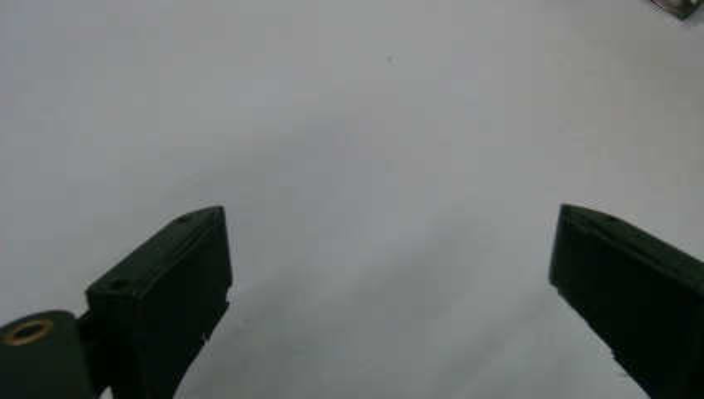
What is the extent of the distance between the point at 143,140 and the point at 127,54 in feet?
0.205

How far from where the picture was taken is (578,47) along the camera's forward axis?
0.213 meters

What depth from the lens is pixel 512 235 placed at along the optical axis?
0.141m

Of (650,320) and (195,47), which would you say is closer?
(650,320)

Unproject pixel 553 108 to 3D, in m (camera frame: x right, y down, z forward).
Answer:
(0.102, -0.046, 0.182)

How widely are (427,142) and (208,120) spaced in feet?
0.326

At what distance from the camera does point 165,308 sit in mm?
65

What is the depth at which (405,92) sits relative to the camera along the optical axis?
0.595ft

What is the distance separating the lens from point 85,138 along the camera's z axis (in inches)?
5.97

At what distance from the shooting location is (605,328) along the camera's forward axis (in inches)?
3.01

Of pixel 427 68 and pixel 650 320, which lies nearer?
pixel 650 320

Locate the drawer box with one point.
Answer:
[684, 5]

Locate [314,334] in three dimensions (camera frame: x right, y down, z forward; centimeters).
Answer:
(-1.2, 4.3, 11.6)

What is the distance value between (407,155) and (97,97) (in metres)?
0.145

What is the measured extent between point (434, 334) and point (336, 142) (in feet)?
0.290

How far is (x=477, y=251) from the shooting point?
13.6cm

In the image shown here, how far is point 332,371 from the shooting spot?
110 millimetres

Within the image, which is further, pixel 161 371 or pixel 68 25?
pixel 68 25
